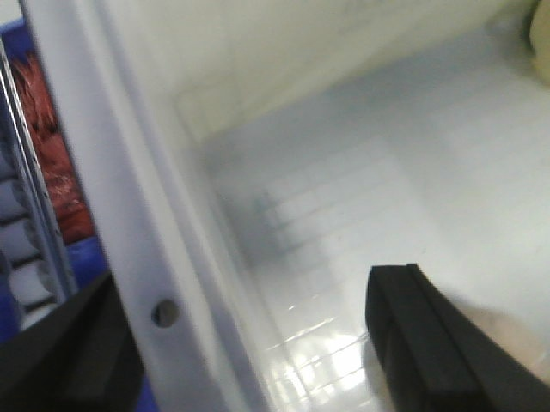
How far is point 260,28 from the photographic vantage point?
0.741 feet

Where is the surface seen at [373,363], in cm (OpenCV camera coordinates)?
(7.5, 12.1, 29.2)

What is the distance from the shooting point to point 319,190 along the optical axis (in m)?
0.333

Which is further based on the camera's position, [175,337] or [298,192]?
[298,192]

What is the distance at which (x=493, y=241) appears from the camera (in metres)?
0.317

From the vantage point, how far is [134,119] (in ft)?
0.326

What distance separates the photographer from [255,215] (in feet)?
1.069

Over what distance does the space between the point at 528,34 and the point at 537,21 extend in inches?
0.77

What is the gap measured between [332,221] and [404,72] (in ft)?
0.470

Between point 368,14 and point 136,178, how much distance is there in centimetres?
21.9

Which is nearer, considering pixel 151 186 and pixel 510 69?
pixel 151 186

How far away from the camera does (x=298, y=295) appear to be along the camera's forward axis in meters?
0.309

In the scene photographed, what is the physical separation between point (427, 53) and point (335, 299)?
8.70 inches

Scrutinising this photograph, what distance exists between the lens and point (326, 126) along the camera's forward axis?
348 millimetres

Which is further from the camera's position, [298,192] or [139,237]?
[298,192]

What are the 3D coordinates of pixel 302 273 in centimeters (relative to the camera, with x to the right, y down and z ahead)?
(2.8, 6.4, 31.3)

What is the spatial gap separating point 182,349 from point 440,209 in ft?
0.930

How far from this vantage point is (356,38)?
0.287 meters

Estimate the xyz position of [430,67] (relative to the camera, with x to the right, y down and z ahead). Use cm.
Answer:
(14.0, -10.1, 36.0)

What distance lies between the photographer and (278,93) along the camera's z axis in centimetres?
32.0

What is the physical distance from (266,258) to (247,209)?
0.041 metres
